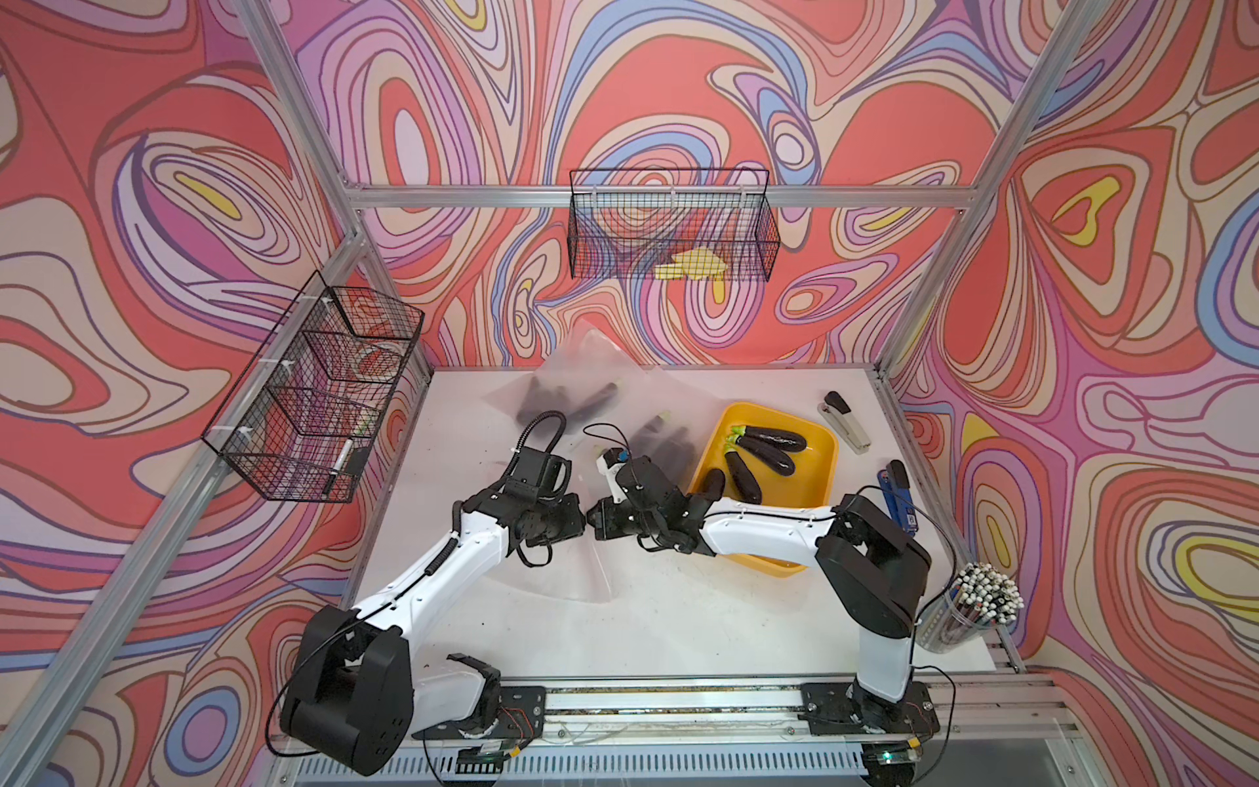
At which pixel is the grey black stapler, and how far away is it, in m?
(832, 409), 1.102 m
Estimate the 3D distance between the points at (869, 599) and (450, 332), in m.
1.048
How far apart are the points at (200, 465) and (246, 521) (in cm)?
13.2
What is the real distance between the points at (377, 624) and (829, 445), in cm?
87.1
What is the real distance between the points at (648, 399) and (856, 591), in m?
0.732
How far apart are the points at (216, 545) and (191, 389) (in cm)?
21.3
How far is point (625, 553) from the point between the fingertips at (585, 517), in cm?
12.1
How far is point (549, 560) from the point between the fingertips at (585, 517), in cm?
15.1
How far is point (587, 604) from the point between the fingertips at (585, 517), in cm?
15.4
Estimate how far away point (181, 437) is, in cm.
59.1
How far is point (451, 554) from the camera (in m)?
0.518
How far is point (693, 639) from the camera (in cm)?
82.1
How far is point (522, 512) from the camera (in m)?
0.603
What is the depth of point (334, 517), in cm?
90.3
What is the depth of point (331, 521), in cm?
89.3
